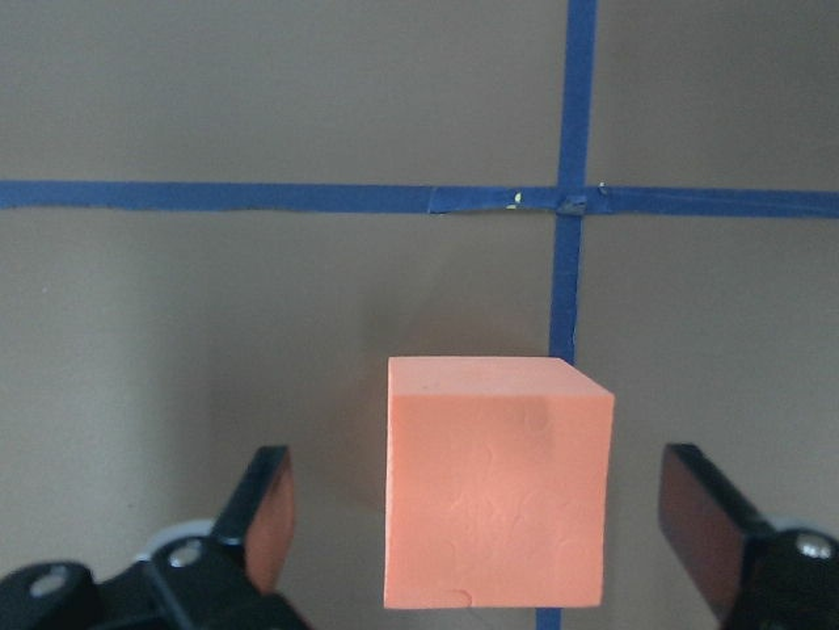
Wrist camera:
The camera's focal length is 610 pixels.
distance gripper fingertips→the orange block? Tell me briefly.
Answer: Looks like 1.1 cm.
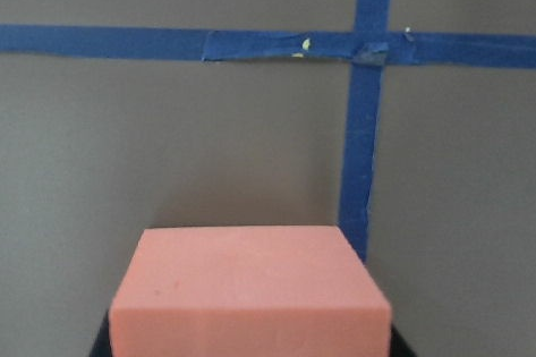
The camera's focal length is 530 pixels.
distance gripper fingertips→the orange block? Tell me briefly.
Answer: Looks like 5.2 cm.
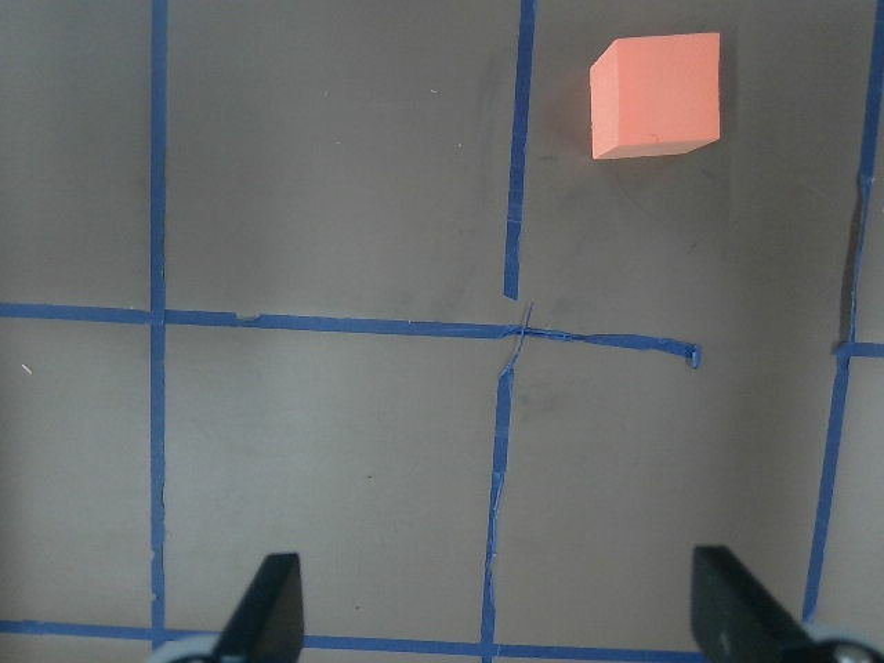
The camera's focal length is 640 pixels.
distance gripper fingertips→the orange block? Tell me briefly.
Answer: Looks like 31.2 cm.
